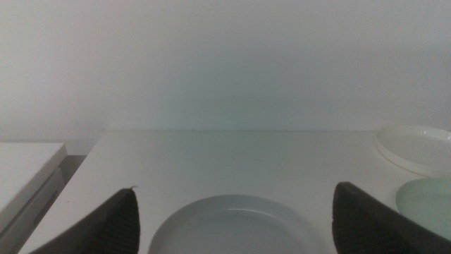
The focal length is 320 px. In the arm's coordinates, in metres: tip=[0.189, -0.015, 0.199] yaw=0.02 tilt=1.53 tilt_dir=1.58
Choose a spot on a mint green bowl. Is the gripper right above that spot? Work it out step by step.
Mint green bowl: at (425, 203)
Going straight down, the gripper lands: below the image
Error right in the image ≈ 0.275 m
Error up in the image ≈ 0.252 m
Image right, in the arm's axes = (cos(yaw), sin(yaw)) = (cos(0.02), sin(0.02)) = (1.000, 0.020)
Image up, in the arm's axes = (-sin(yaw), cos(yaw)) = (-0.020, 1.000)
Move = error right × image right + error up × image up = 0.275 × (1.000, 0.020) + 0.252 × (-0.020, 1.000) = (0.270, 0.258) m
Target = tip + move = (0.189, -0.015) + (0.270, 0.258) = (0.459, 0.243) m
Length of the move = √(0.270² + 0.258²) = 0.373 m
Lined up (within 0.02 m)? 0.373 ≥ 0.02, so no
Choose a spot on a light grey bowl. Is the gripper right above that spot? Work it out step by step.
Light grey bowl: at (236, 226)
Going straight down, the gripper lands: below the image
Error right in the image ≈ 0.017 m
Error up in the image ≈ 0.207 m
Image right, in the arm's axes = (cos(yaw), sin(yaw)) = (cos(0.02), sin(0.02)) = (1.000, 0.020)
Image up, in the arm's axes = (-sin(yaw), cos(yaw)) = (-0.020, 1.000)
Move = error right × image right + error up × image up = 0.017 × (1.000, 0.020) + 0.207 × (-0.020, 1.000) = (0.013, 0.207) m
Target = tip + move = (0.189, -0.015) + (0.013, 0.207) = (0.202, 0.192) m
Length of the move = √(0.013² + 0.207²) = 0.207 m
Lined up (within 0.02 m)? 0.207 ≥ 0.02, so no
